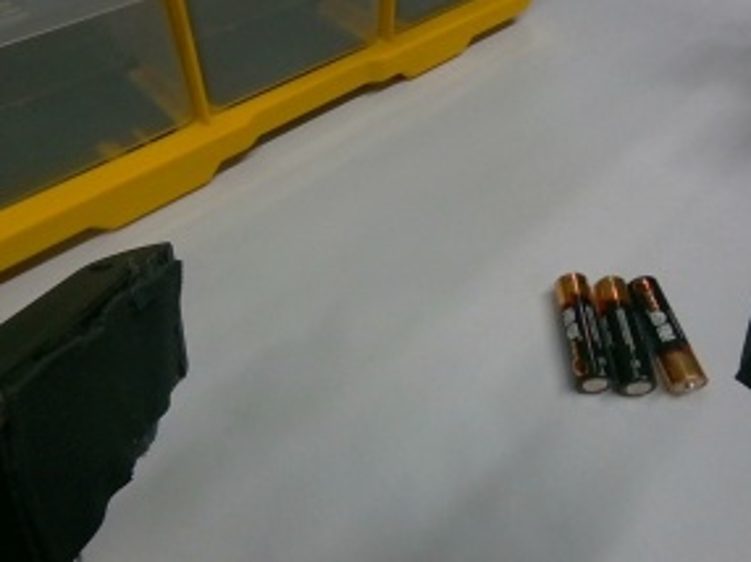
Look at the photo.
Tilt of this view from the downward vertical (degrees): 38
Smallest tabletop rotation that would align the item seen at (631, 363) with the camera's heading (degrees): 0
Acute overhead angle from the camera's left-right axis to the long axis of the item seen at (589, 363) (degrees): 89
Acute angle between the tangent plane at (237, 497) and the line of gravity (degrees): 90
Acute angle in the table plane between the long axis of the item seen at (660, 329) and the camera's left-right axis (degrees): 83
